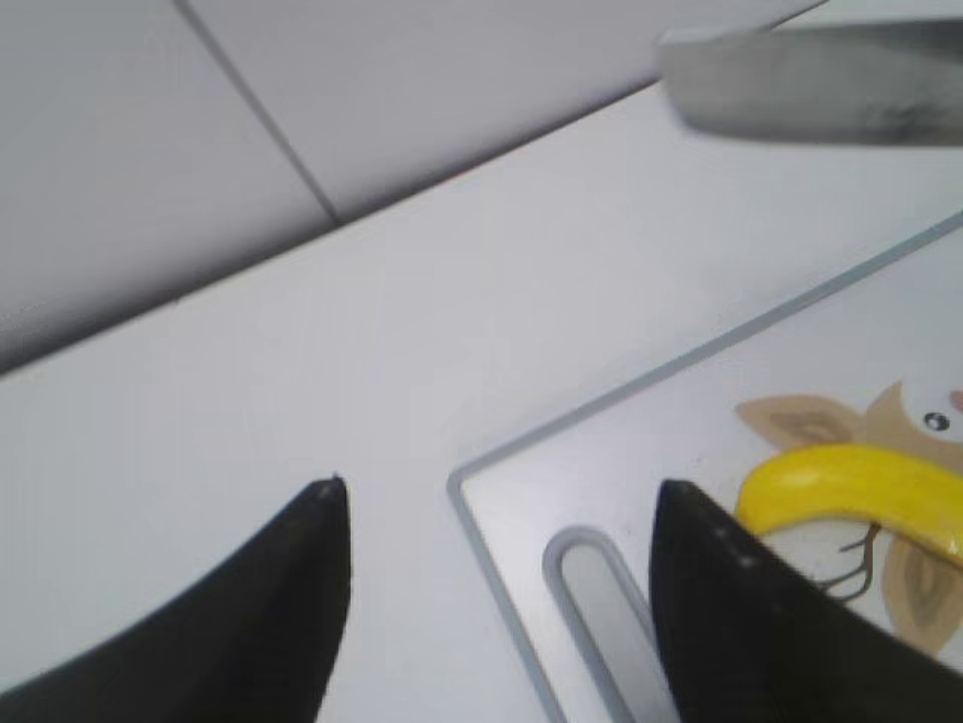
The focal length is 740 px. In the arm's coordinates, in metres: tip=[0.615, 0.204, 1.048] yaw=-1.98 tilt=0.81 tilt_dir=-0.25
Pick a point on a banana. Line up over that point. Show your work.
Banana: at (897, 490)
Spot straight below the gripper: (579, 640)
Error right in the image ≈ 0.148 m
Error up in the image ≈ 0.062 m
Image right, in the arm's axes = (cos(yaw), sin(yaw)) = (cos(-1.98), sin(-1.98)) = (-0.398, -0.917)
Image up, in the arm's axes = (-sin(yaw), cos(yaw)) = (0.917, -0.398)
Move = error right × image right + error up × image up = 0.148 × (-0.398, -0.917) + 0.062 × (0.917, -0.398) = (-0.002, -0.160) m
Target = tip + move = (0.615, 0.204) + (-0.002, -0.160) = (0.613, 0.044) m
Length of the move = √((-0.002)² + (-0.160)²) = 0.160 m
Lined up to begin with (within 0.02 m)? 0.160 ≥ 0.02, so no
